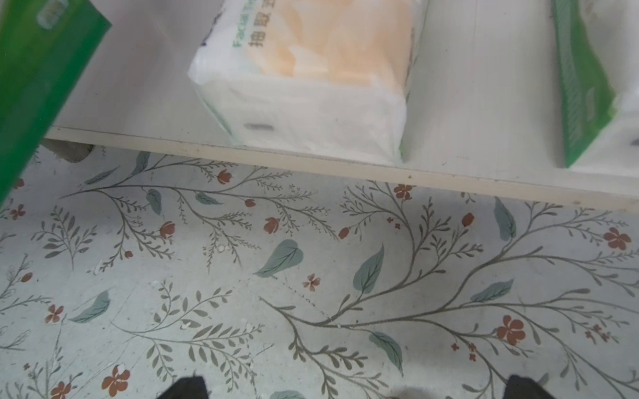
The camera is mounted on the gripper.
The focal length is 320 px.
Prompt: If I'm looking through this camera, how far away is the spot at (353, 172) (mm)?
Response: 174mm.

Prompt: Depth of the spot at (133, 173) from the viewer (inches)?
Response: 10.9in.

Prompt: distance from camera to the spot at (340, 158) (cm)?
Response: 17.0cm.

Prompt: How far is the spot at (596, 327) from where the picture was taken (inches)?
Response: 6.7in.

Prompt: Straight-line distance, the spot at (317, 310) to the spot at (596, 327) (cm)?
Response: 16.9cm.

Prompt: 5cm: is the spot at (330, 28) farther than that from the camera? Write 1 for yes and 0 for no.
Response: 1

